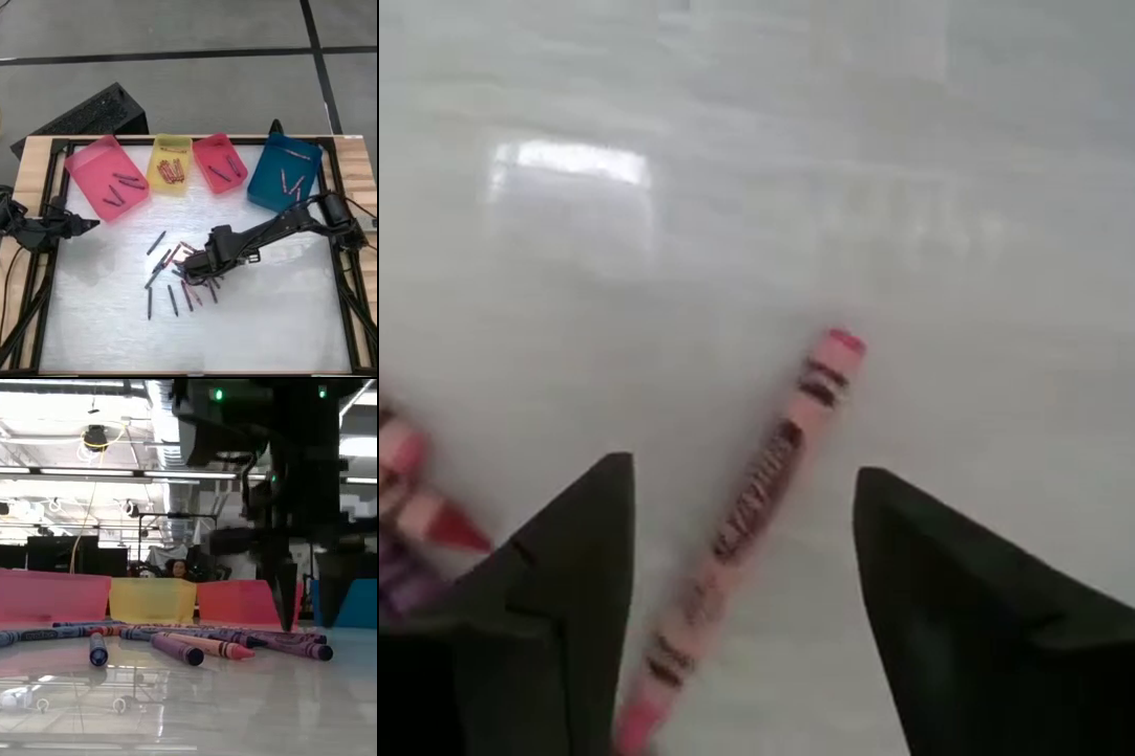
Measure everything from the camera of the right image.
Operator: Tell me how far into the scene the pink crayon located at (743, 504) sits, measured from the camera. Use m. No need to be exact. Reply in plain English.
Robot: I'd estimate 0.13 m.
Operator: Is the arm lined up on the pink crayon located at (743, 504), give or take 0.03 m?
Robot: yes
